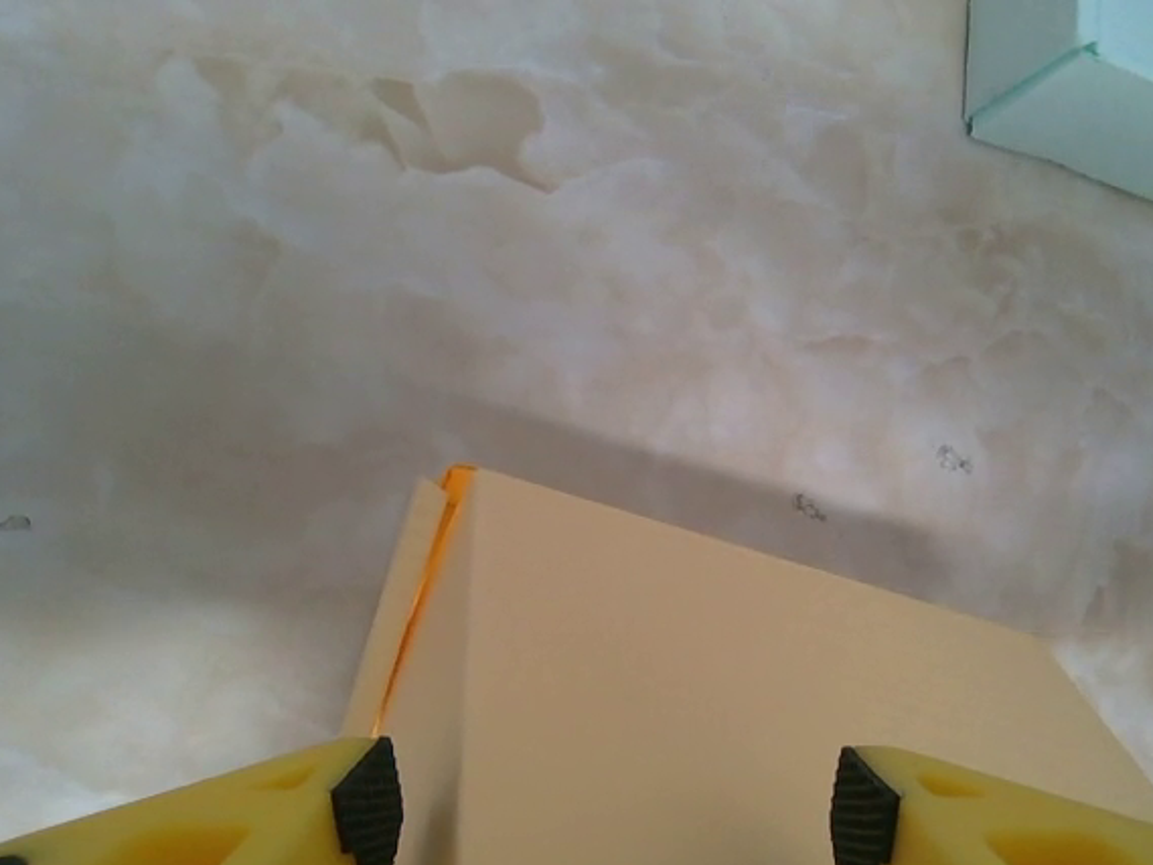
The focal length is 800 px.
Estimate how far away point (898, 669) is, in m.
0.155
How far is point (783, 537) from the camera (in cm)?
21.3
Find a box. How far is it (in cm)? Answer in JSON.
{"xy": [617, 697], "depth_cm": 11.6}
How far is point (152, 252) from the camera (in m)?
0.163
